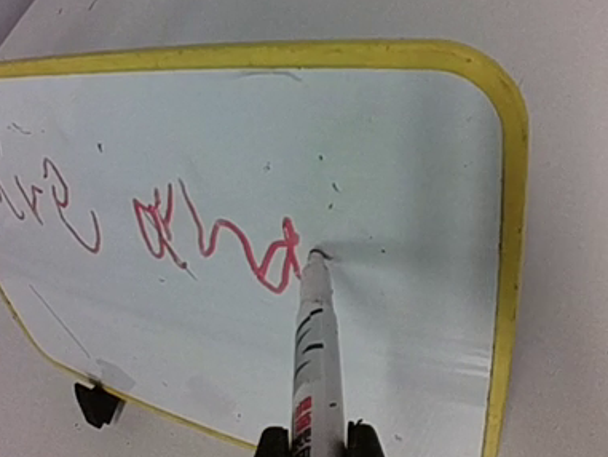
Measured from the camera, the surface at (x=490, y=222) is 13 cm away.
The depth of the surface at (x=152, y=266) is 21 cm.
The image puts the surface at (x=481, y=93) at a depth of 11 cm.
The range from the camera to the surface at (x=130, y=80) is 15 cm.
